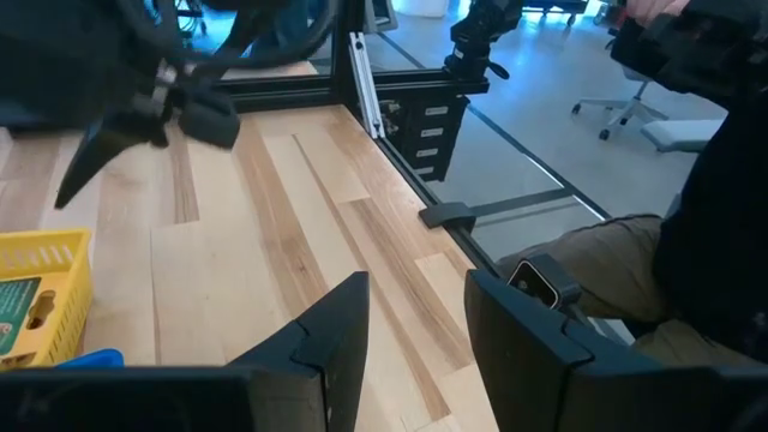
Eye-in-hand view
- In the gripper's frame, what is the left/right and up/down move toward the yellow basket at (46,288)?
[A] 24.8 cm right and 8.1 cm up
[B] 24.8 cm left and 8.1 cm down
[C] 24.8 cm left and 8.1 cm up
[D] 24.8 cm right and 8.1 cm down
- B
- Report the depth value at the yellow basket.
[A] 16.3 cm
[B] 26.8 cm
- B
